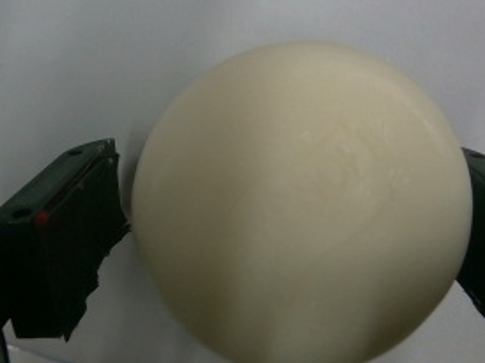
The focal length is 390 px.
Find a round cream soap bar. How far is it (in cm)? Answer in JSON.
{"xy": [303, 190], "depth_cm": 6.5}
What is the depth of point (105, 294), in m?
0.114
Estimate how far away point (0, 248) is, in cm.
6.3
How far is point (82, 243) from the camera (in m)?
0.075
